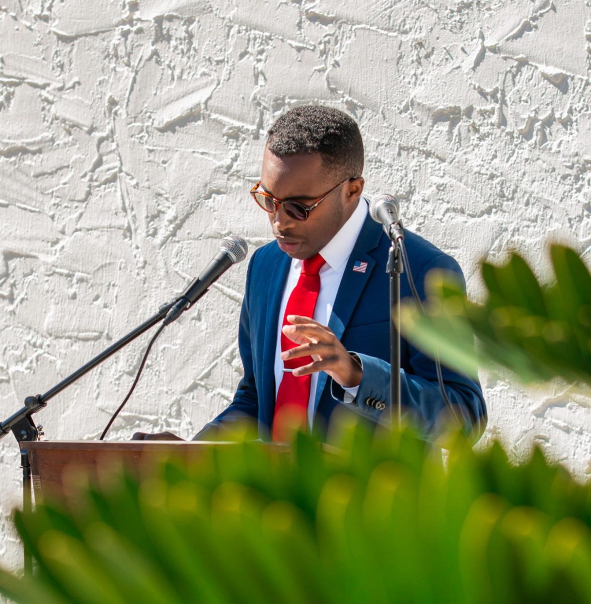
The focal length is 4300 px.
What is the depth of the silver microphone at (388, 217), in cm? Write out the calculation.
Edges: (385, 194), (393, 240)
Physical span across the line of sight ~ 7.1 cm
Apparent span = sqrt((393 - 385)**2 + (240 - 194)**2) = 47 px
Distance from the camera = focal length * physical span / apparent span = 4300 * 7.1 / 47 = 649.6 cm
